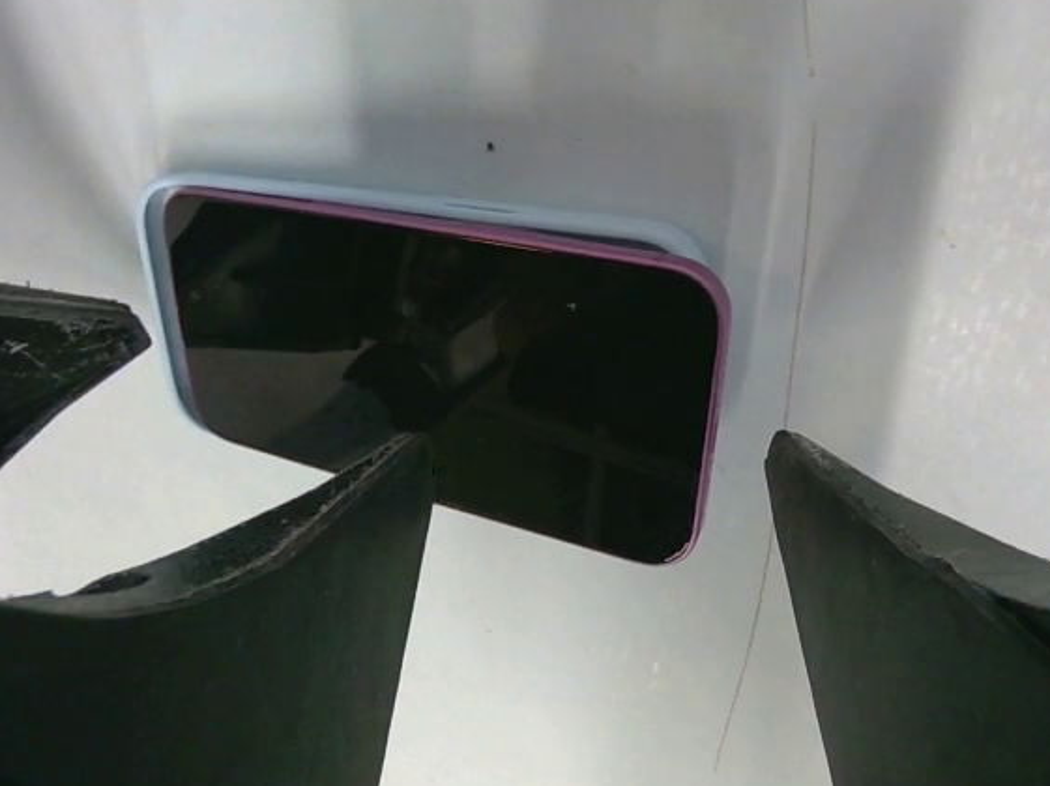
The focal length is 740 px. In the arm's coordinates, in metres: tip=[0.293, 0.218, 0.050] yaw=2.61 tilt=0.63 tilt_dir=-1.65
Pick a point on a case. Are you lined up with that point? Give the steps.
Case: at (163, 272)
Where the gripper would land if lowered vertically: (636, 393)
Gap right in the image ~ -0.134 m
Gap up in the image ~ 0.022 m
Image right, in the arm's axes = (cos(yaw), sin(yaw)) = (cos(2.61), sin(2.61)) = (-0.862, 0.507)
Image up, in the arm's axes = (-sin(yaw), cos(yaw)) = (-0.507, -0.862)
Move = gap right * image right + gap up * image up = -0.134 * (-0.862, 0.507) + 0.022 * (-0.507, -0.862) = (0.104, -0.087) m
Target = tip + move = (0.293, 0.218) + (0.104, -0.087) = (0.397, 0.131) m
Length of the move = sqrt(0.104**2 + (-0.087)**2) = 0.136 m
Lined up (within 0.02 m)? 0.136 >= 0.02, so no
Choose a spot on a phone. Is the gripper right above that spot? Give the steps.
Phone: at (450, 365)
Where the gripper would land if lowered vertically: (636, 393)
Gap right in the image ~ -0.048 m
Gap up in the image ~ 0.003 m
Image right, in the arm's axes = (cos(yaw), sin(yaw)) = (cos(2.61), sin(2.61)) = (-0.862, 0.507)
Image up, in the arm's axes = (-sin(yaw), cos(yaw)) = (-0.507, -0.862)
Move = gap right * image right + gap up * image up = -0.048 * (-0.862, 0.507) + 0.003 * (-0.507, -0.862) = (0.040, -0.027) m
Target = tip + move = (0.293, 0.218) + (0.040, -0.027) = (0.333, 0.191) m
Length of the move = sqrt(0.040**2 + (-0.027)**2) = 0.048 m
Lined up (within 0.02 m)? 0.048 >= 0.02, so no
